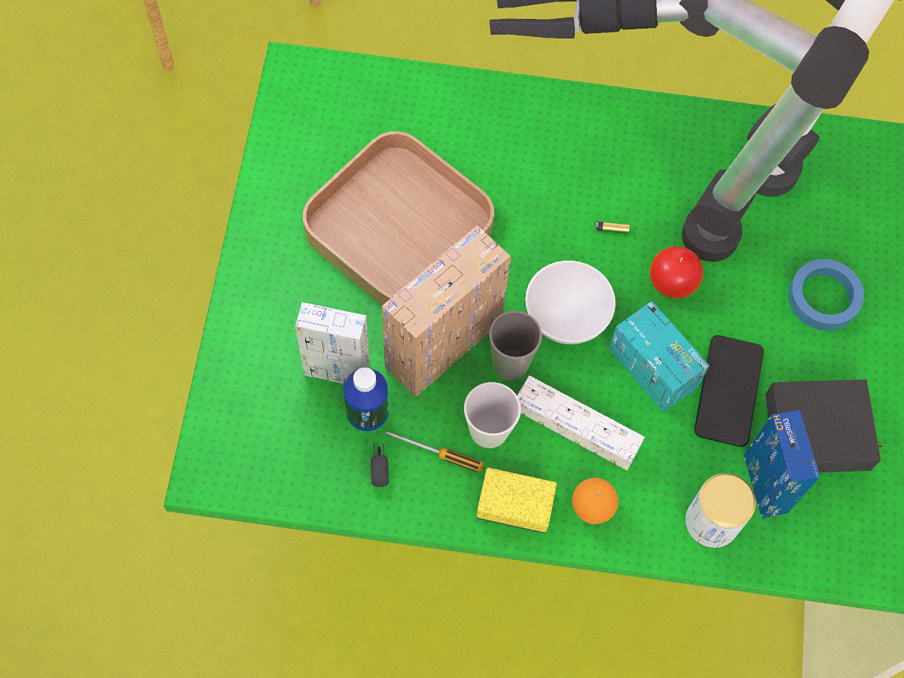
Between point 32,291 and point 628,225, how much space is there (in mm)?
1469

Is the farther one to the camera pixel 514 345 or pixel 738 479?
pixel 514 345

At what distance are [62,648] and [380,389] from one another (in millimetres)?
1164

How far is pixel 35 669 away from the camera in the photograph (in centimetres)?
265.4

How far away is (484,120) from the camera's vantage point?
2157 millimetres

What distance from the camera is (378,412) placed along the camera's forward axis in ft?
6.220

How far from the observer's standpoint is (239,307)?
2.019 metres

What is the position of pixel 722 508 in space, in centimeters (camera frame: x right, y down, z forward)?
(35.2, 22.1, 180.3)

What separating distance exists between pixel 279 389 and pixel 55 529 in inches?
39.78

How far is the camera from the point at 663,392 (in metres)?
1.929

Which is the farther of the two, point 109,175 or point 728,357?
point 109,175

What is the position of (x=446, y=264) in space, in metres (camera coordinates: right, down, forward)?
(-0.007, -0.097, 1.820)

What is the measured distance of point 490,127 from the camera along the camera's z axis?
2.152 m

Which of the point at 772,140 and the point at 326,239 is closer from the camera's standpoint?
the point at 772,140

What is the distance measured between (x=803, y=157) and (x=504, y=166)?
44.6cm

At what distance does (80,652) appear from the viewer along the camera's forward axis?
266.9 centimetres

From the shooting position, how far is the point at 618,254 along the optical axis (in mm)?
2071
